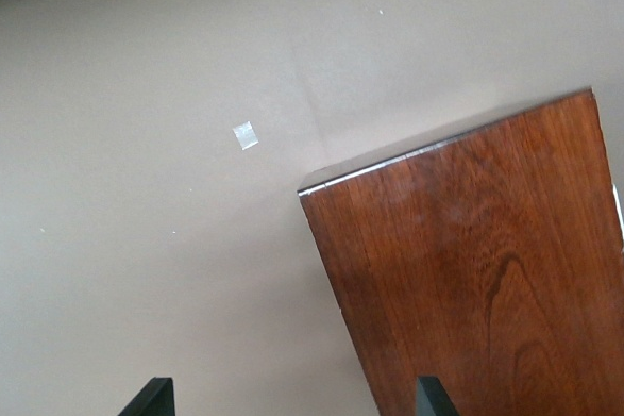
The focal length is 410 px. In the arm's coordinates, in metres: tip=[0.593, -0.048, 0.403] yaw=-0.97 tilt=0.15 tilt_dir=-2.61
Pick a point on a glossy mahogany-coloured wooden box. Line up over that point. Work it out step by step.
Glossy mahogany-coloured wooden box: pixel (472, 248)
Where the gripper would land: (318, 211)
Gap right in the picture ≈ 0.138 m
Gap up in the picture ≈ 0.002 m
Picture right, in the arm's axes = (cos(yaw), sin(yaw)) = (cos(-0.97), sin(-0.97)) = (0.565, -0.825)
Picture up, in the arm's axes = (-sin(yaw), cos(yaw)) = (0.825, 0.565)
Move = gap right × picture right + gap up × picture up = 0.138 × (0.565, -0.825) + 0.002 × (0.825, 0.565) = (0.080, -0.113) m
Target = tip + move = (0.593, -0.048) + (0.080, -0.113) = (0.673, -0.161) m
Length of the move = √(0.080² + (-0.113)²) = 0.138 m
Lined up to begin with (within 0.02 m)? 0.138 ≥ 0.02, so no
